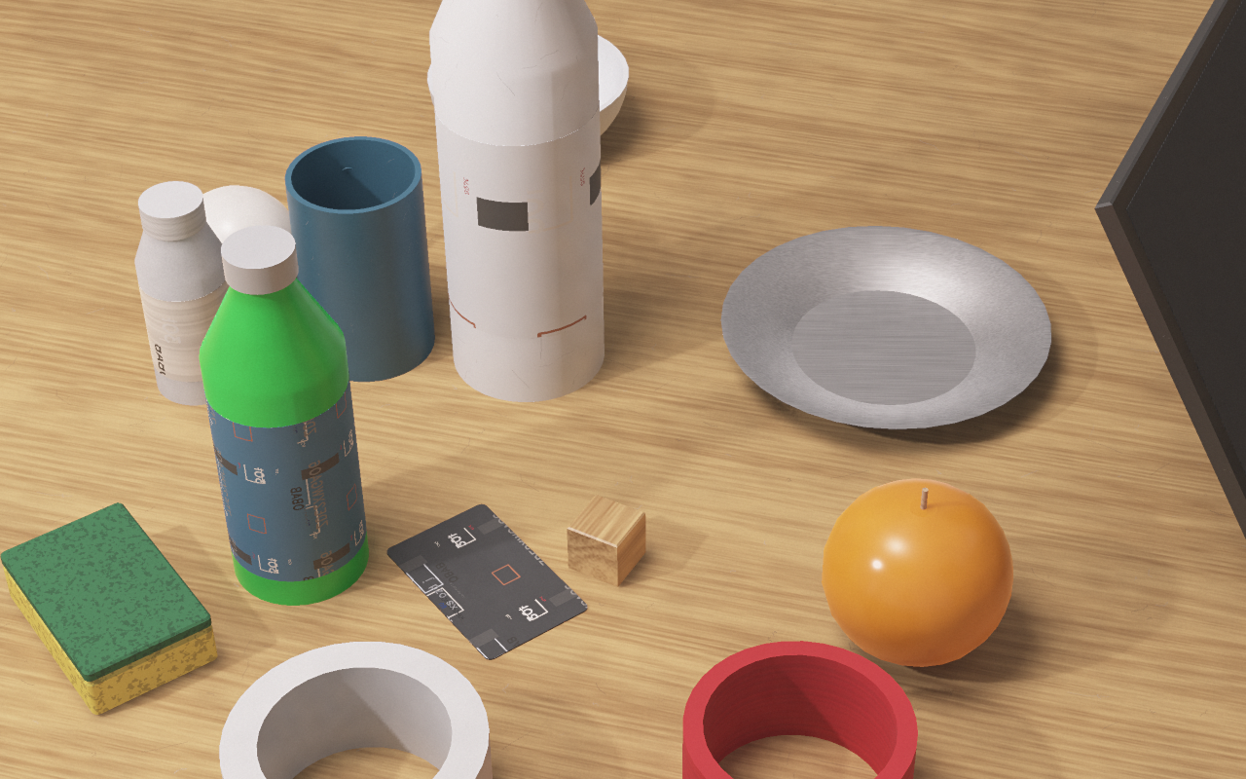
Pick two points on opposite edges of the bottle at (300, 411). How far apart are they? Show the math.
Physical span ≈ 5.9 cm
Edge pixels: (211, 426), (351, 403)
Span in pixels = √((351 - 211)² + (426 - 403)²) = 142 px
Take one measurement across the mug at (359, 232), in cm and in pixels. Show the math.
Physical span ≈ 12.0 cm
Edge pixels: (349, 138), (375, 381)
Span in pixels = √((375 - 349)² + (381 - 138)²) = 244 px
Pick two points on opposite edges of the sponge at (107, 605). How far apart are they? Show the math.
Physical span ≈ 6.2 cm
Edge pixels: (48, 648), (169, 563)
Span in pixels = √((169 - 48)² + (648 - 563)²) = 148 px
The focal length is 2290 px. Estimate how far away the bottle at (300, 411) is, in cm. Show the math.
Distance = focal length × physical span / span in pixels = 2290 × 5.9 / 142 = 95.1 cm
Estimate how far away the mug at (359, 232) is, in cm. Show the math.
Distance = focal length × physical span / span in pixels = 2290 × 12.0 / 244 = 112.6 cm
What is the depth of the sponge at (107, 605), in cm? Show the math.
Distance = focal length × physical span / span in pixels = 2290 × 6.2 / 148 = 95.9 cm
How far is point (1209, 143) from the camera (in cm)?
100.9
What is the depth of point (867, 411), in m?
1.096
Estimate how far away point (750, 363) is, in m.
1.114
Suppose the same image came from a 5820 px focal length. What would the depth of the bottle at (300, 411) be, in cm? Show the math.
Distance = focal length × physical span / span in pixels = 5820 × 5.9 / 142 = 241.8 cm
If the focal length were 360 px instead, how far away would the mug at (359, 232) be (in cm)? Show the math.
Distance = focal length × physical span / span in pixels = 360 × 12.0 / 244 = 17.7 cm
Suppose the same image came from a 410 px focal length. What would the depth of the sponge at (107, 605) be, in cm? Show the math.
Distance = focal length × physical span / span in pixels = 410 × 6.2 / 148 = 17.2 cm
